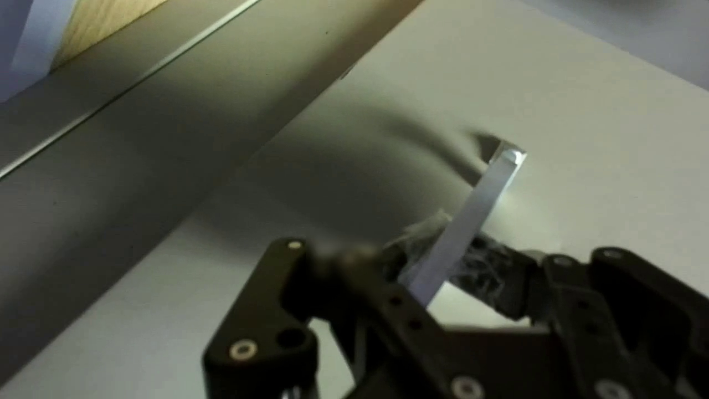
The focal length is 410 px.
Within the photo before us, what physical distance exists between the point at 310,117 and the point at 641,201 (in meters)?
0.193

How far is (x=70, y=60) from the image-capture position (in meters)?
0.236

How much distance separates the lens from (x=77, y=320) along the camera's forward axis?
0.582 feet

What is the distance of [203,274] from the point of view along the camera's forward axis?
0.624ft

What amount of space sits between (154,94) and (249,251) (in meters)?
0.114

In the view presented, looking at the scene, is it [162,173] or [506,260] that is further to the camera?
[162,173]

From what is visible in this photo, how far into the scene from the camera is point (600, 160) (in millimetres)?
239

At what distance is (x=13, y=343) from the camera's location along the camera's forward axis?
0.172 m

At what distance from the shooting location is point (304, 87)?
9.68 inches

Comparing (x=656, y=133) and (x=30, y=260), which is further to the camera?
(x=656, y=133)

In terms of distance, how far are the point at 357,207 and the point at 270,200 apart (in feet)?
0.147

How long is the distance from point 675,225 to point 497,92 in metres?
0.123

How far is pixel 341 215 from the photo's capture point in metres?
0.208

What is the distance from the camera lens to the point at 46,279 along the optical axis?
0.605 ft

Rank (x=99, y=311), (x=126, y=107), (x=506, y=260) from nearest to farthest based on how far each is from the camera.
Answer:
1. (x=506, y=260)
2. (x=99, y=311)
3. (x=126, y=107)

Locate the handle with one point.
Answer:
(479, 203)

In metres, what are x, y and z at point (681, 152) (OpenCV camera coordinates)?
(0.196, -0.030, 0.246)

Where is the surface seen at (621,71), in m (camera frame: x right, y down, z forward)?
(0.176, -0.086, 0.271)
